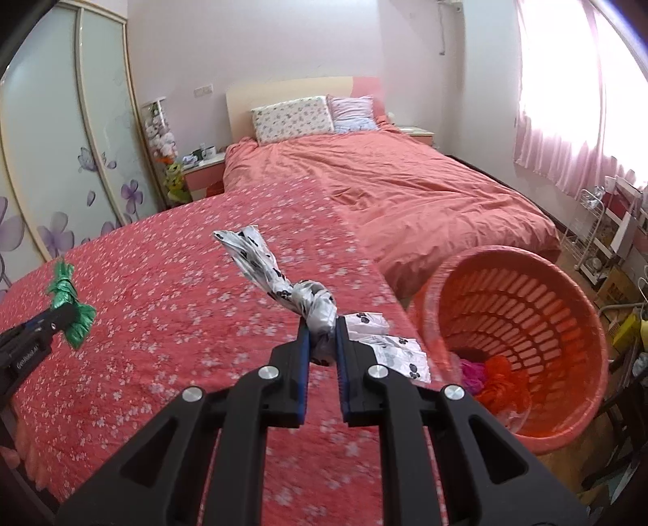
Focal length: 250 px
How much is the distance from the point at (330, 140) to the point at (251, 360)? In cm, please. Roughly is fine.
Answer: 187 centimeters
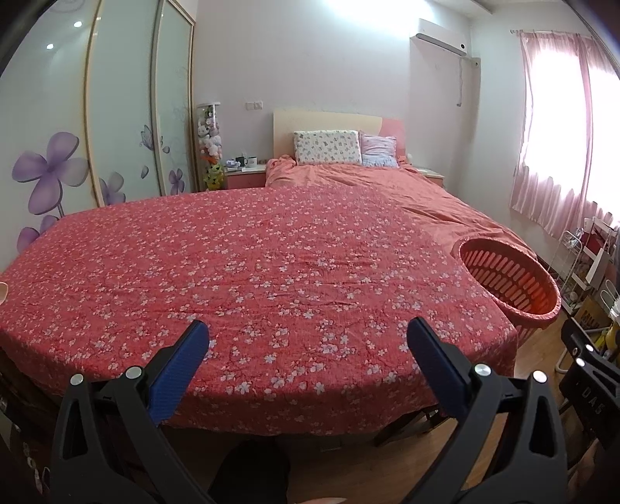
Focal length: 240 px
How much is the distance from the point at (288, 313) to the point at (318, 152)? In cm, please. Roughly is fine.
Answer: 218 centimeters
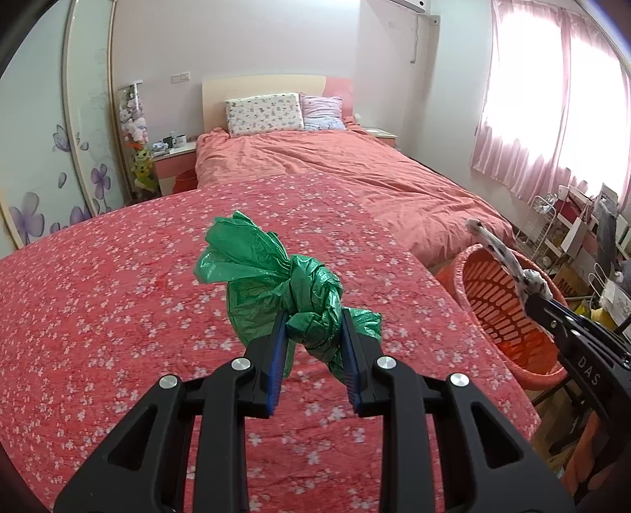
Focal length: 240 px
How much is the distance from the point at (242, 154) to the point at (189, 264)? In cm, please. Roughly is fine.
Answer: 134 centimeters
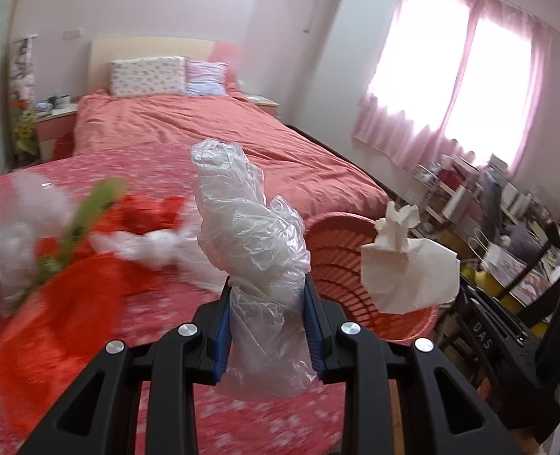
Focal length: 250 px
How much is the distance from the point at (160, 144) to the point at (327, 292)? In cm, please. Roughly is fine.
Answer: 49 centimeters
